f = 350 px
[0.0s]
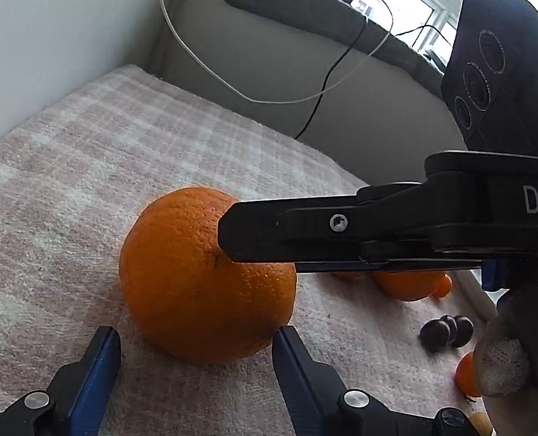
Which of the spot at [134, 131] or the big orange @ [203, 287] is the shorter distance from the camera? the big orange @ [203, 287]
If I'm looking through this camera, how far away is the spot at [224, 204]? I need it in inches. about 5 inches
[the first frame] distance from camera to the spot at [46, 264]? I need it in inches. about 5 inches
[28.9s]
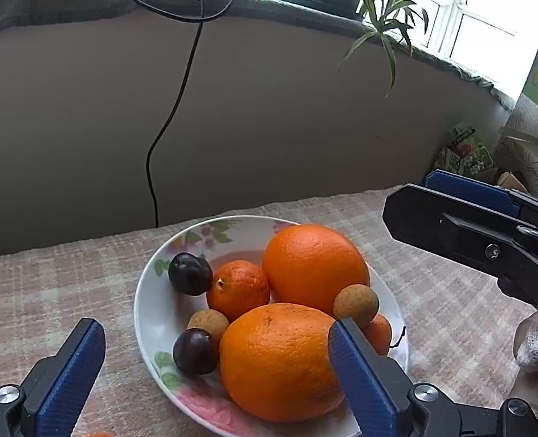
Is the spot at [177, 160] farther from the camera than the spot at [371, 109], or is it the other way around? the spot at [371, 109]
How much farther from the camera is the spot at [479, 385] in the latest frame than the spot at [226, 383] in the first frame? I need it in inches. 4 inches
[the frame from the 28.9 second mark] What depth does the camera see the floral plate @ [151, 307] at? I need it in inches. about 7 inches
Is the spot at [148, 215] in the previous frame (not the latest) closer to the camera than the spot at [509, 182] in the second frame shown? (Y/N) Y
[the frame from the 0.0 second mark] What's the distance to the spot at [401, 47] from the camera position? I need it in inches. about 18 inches
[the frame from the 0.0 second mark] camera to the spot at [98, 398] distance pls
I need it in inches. about 3 inches
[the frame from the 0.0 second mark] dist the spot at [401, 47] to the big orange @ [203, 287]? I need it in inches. about 20 inches
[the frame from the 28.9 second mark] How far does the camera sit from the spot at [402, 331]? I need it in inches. about 9 inches
